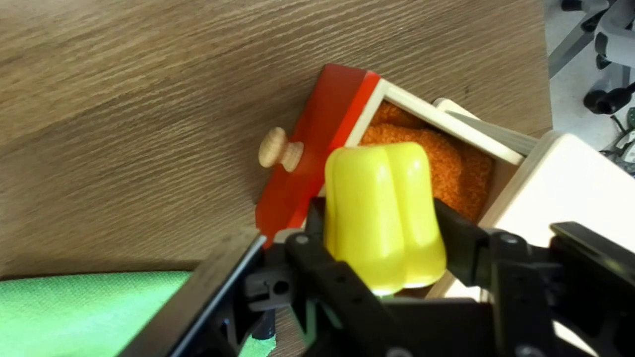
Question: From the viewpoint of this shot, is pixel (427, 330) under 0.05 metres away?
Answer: No.

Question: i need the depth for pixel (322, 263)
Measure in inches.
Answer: The depth is 4.1 inches.

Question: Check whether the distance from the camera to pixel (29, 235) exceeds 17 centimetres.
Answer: Yes.

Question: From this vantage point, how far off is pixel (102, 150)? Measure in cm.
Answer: Maybe 23.6 centimetres.

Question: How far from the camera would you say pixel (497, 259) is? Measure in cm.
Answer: The depth is 11.0 centimetres.

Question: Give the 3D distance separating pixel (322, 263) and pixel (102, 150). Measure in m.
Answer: They're about 0.198 metres apart.

